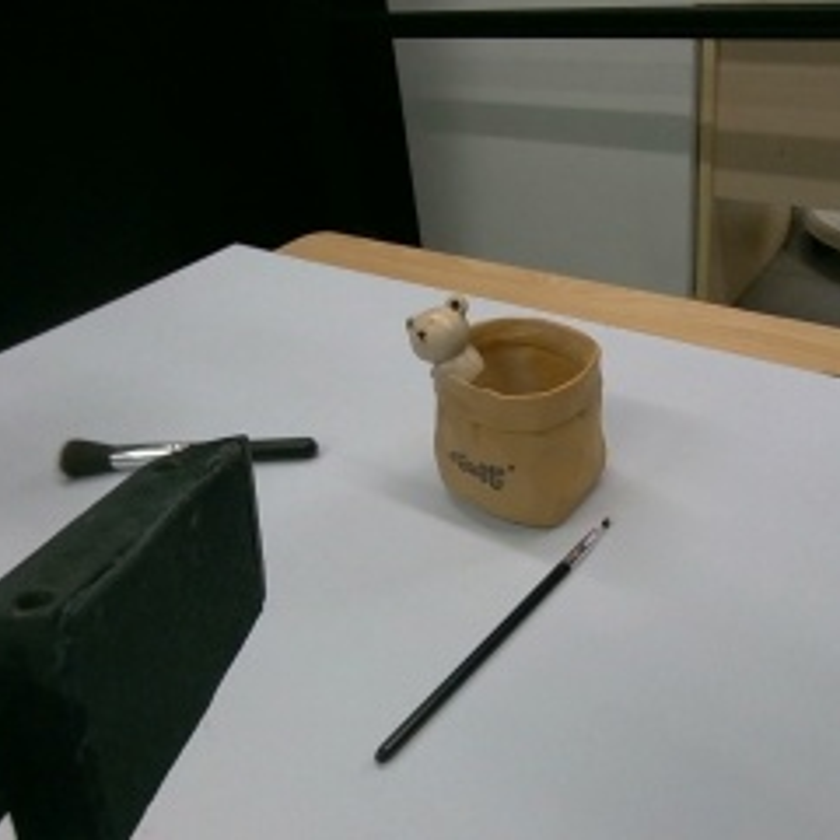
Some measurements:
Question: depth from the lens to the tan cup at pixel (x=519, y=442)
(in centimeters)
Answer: 33.2 centimeters

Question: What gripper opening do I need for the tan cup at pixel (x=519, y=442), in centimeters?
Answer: 7.4 centimeters

